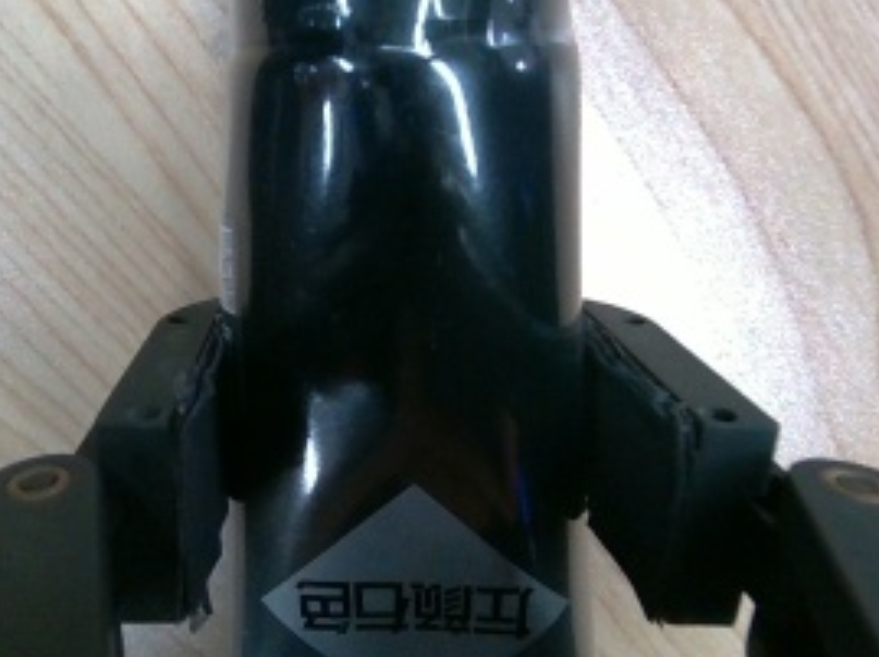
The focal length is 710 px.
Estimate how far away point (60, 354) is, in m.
0.108
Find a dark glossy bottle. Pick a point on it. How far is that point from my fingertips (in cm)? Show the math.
Where the fingertips would meet: pixel (394, 354), depth ≈ 11.2 cm
Dark glossy bottle: pixel (403, 272), depth ≈ 6.7 cm
Forward = object depth - fingertip depth = 6.7 - 11.2 = -4.5 cm
Right of the fingertips ≈ -0.3 cm
Down from the fingertips ≈ -1.0 cm
Total distance = √(forward² + right² + down²) = √((-4.5)² + (-0.3)² + (-1.0)²) = 4.6 cm
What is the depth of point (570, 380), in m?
0.074
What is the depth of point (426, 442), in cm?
7.1
